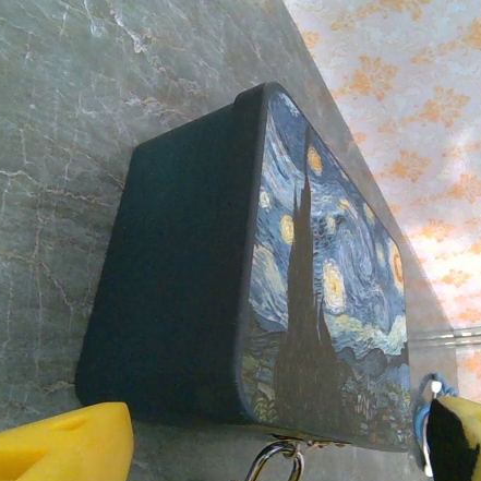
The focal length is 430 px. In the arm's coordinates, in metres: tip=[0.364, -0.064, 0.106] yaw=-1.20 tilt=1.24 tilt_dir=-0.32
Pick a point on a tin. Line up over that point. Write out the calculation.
Tin: at (256, 252)
Spot straight below the gripper: (25, 423)
Offset right in the image: about 0.017 m
Offset up in the image: about 0.050 m
Image right, in the arm's axes = (cos(yaw), sin(yaw)) = (cos(-1.20), sin(-1.20)) = (0.362, -0.932)
Image up, in the arm's axes = (-sin(yaw), cos(yaw)) = (0.932, 0.362)
Move = offset right * image right + offset up * image up = 0.017 * (0.362, -0.932) + 0.050 * (0.932, 0.362) = (0.053, 0.002) m
New position = tip + move = (0.364, -0.064) + (0.053, 0.002) = (0.417, -0.062) m
Length of the move = sqrt(0.053^2 + 0.002^2) = 0.053 m
Lined up to begin with (within 0.02 m)? 0.053 >= 0.02, so no
